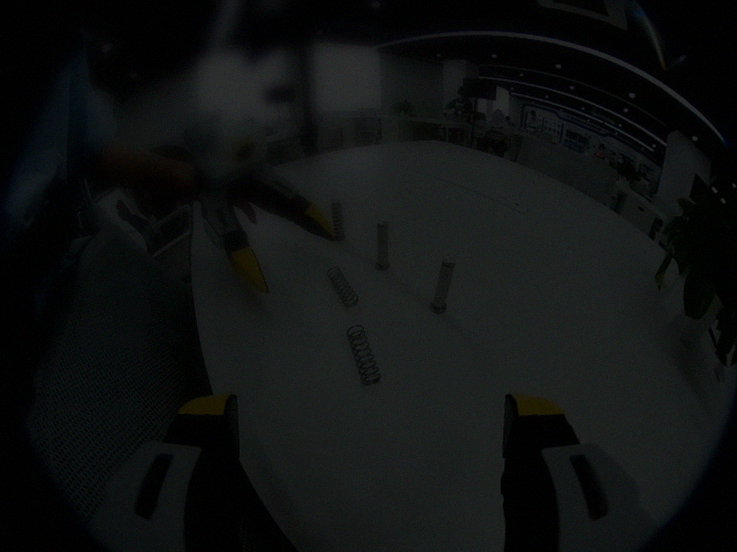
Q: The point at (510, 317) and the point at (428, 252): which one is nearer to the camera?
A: Of the point at (510, 317) and the point at (428, 252), nearest the camera position is the point at (510, 317).
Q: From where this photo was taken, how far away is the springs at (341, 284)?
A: The springs at (341, 284) appears at a camera distance of 25.4 centimeters.
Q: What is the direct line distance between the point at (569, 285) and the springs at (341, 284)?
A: In the real scene, the point at (569, 285) and the springs at (341, 284) are separated by 30.2 centimeters, point to point.
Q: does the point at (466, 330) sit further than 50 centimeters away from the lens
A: No
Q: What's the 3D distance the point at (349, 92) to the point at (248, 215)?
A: The real-world distance between the point at (349, 92) and the point at (248, 215) is approximately 491.1 centimeters.
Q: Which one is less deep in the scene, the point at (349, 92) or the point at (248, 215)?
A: Of the point at (248, 215) and the point at (349, 92), the one nearer the lens is the point at (248, 215).
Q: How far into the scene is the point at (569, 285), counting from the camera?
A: The distance between the lens and the point at (569, 285) is 25.3 centimeters.
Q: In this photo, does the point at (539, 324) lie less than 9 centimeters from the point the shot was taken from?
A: No
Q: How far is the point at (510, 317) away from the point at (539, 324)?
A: Straight-line distance, the point at (510, 317) to the point at (539, 324): 3.6 centimeters.
